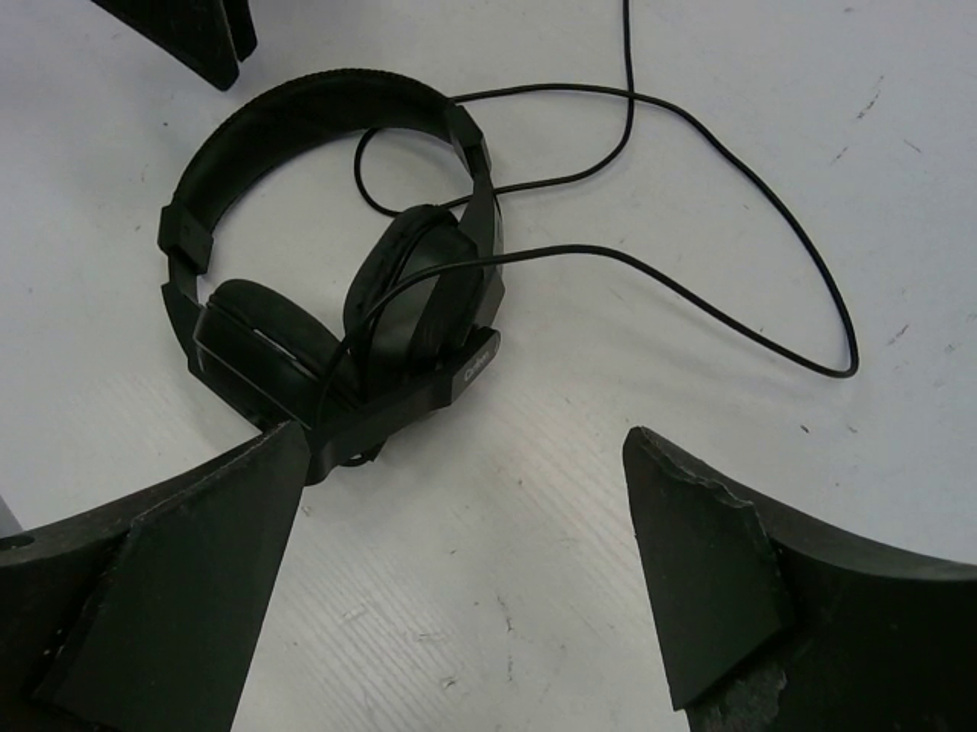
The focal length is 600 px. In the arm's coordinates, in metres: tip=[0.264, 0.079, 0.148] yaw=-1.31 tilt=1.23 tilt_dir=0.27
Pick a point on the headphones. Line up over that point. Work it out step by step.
Headphones: at (263, 354)
Where the gripper would land: (487, 508)
Gap right in the image ≈ -0.085 m
Gap up in the image ≈ 0.051 m
Image right, in the arm's axes = (cos(yaw), sin(yaw)) = (cos(-1.31), sin(-1.31)) = (0.258, -0.966)
Image up, in the arm's axes = (-sin(yaw), cos(yaw)) = (0.966, 0.258)
Move = gap right · image right + gap up · image up = -0.085 · (0.258, -0.966) + 0.051 · (0.966, 0.258) = (0.027, 0.095) m
New position = tip + move = (0.264, 0.079) + (0.027, 0.095) = (0.291, 0.174) m
Length of the move = √(0.027² + 0.095²) = 0.099 m
Lined up before moving (within 0.02 m)? 0.099 ≥ 0.02, so no
